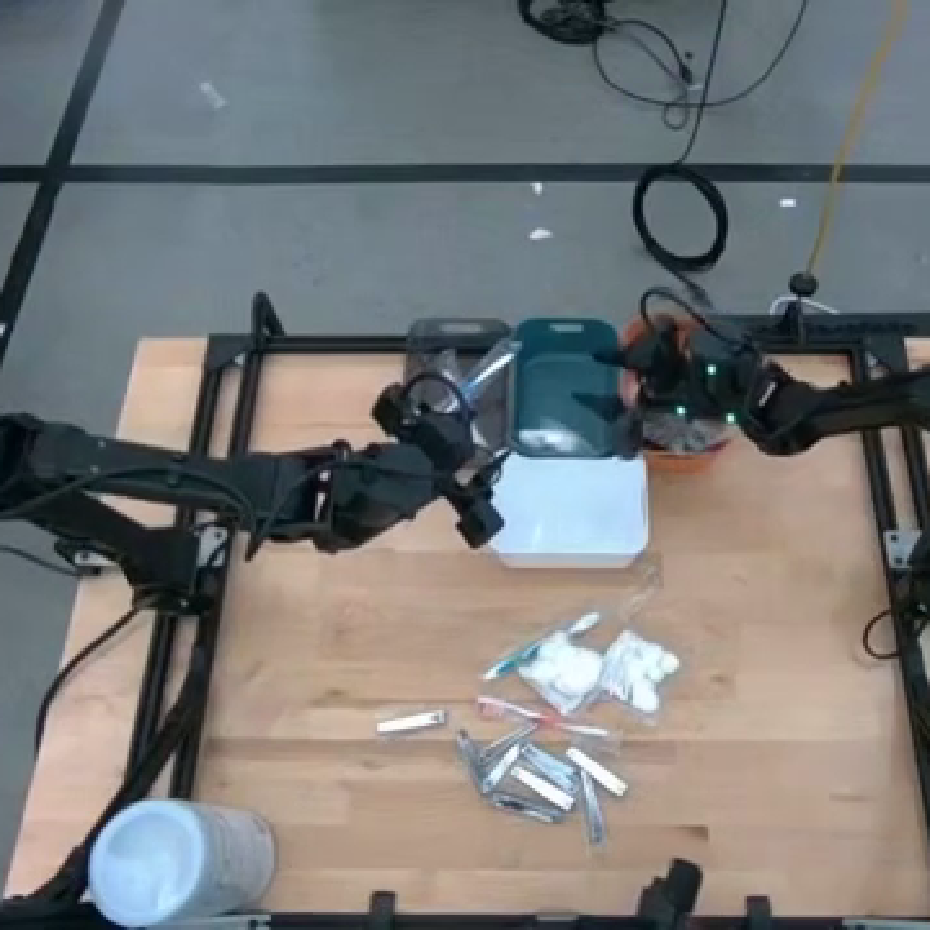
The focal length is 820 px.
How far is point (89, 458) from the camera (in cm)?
67.3
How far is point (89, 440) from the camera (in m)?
0.678
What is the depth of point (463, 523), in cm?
81.7
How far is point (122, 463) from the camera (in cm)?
68.2
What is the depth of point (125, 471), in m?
0.681
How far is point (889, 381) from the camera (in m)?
0.772
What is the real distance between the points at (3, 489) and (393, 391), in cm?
33.9
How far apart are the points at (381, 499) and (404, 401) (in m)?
0.161
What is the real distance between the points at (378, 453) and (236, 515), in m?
0.140
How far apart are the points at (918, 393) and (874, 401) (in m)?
0.046
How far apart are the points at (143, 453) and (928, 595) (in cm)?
81.7
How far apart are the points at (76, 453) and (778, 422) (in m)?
0.658
